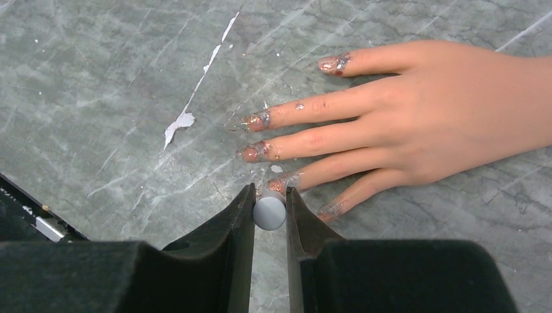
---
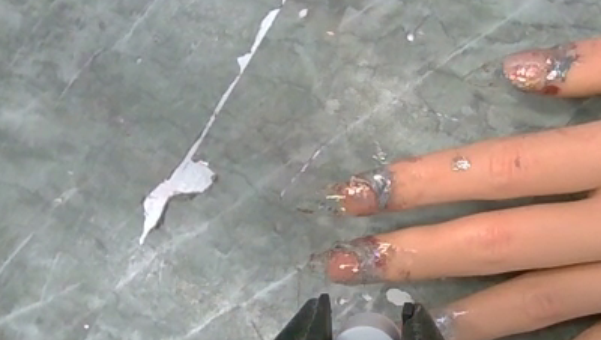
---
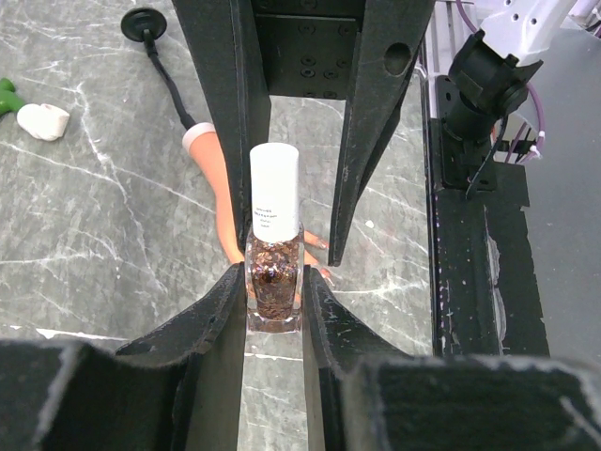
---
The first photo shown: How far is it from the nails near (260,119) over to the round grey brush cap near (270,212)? 6.4 cm
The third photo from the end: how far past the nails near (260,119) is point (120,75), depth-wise 4.9 cm
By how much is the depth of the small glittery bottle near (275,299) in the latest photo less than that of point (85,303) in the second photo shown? 8.5 cm
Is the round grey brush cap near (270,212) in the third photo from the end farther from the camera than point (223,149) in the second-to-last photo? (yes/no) no
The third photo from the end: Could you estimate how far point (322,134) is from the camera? 17.7 cm
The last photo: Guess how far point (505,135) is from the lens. 57.3 cm
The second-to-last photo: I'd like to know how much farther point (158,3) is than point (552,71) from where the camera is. 5.8 cm
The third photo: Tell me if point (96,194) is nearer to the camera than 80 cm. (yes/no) yes
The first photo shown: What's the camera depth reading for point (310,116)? 17.5 cm
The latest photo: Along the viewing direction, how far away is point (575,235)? 51.1 cm
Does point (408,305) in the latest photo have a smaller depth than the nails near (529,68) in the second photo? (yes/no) no
